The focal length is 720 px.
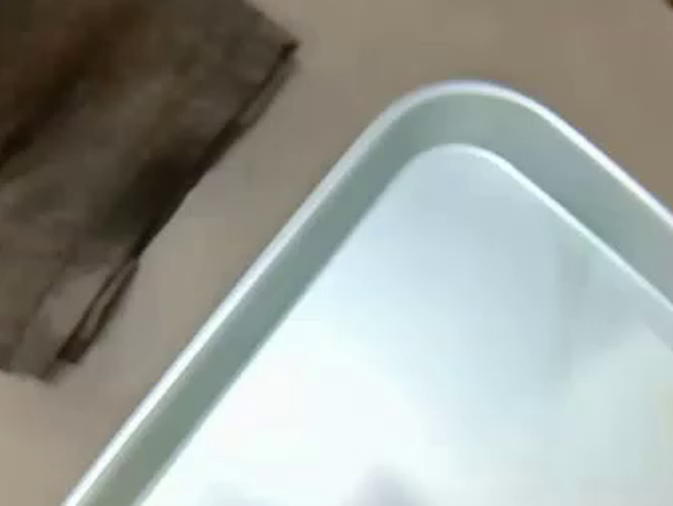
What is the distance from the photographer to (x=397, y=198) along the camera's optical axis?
0.27 metres

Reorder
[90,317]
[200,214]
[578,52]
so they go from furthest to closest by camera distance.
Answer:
[578,52] > [200,214] > [90,317]

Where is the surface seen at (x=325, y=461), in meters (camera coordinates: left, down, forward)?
(0.004, 0.072, 0.244)

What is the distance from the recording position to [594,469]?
0.26 metres

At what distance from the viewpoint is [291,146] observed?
27.8 cm

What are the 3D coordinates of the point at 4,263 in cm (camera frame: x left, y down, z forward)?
(11.3, 0.2, 23.2)

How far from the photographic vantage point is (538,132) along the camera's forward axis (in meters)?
0.27

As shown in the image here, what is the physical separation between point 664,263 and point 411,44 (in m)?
0.14

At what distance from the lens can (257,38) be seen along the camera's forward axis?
0.27 m

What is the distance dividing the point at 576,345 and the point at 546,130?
8.4 cm

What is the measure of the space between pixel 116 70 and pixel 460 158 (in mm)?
137

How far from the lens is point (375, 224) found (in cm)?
27.0

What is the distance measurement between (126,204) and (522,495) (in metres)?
0.18

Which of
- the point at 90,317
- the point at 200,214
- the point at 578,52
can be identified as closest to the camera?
the point at 90,317

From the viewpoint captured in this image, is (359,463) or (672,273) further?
(672,273)

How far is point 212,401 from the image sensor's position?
0.24 metres

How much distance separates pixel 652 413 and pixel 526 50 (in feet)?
0.54

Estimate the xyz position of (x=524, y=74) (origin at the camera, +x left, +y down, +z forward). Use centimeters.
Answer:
(-8.2, -7.9, 30.6)

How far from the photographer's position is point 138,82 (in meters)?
0.26

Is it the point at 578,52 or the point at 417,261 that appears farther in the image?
the point at 578,52

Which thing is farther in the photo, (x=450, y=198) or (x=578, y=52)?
(x=578, y=52)

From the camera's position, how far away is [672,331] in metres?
0.28
